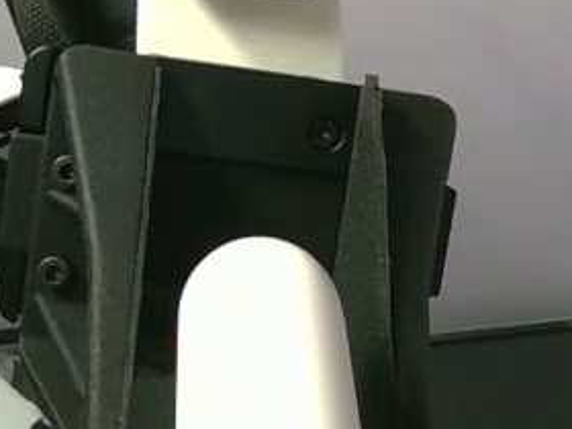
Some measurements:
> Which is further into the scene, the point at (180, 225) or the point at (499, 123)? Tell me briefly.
The point at (499, 123), I'd say.
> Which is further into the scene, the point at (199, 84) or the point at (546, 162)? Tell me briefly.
The point at (546, 162), I'd say.
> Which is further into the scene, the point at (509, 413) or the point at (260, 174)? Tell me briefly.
The point at (509, 413), I'd say.
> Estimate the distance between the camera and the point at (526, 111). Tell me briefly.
77.9 cm.
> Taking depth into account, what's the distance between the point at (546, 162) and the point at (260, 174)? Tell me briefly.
Roughly 69.2 cm in a straight line.
